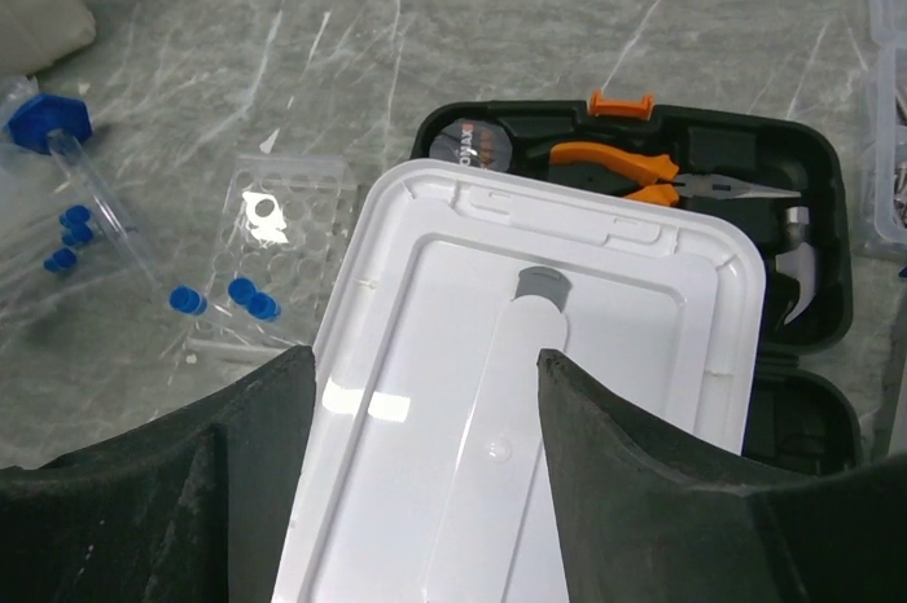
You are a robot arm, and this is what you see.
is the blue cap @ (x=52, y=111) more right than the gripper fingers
No.
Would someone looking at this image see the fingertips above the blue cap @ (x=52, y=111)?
No.
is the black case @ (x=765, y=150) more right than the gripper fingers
Yes.
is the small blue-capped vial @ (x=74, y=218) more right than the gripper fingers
No.
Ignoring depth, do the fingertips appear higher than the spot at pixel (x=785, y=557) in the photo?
Yes.
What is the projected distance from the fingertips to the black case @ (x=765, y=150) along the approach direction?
Roughly 204 mm ahead of the tips.
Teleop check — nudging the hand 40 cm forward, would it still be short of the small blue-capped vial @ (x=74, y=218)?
No.
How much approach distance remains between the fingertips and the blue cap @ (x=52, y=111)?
Something like 269 mm.
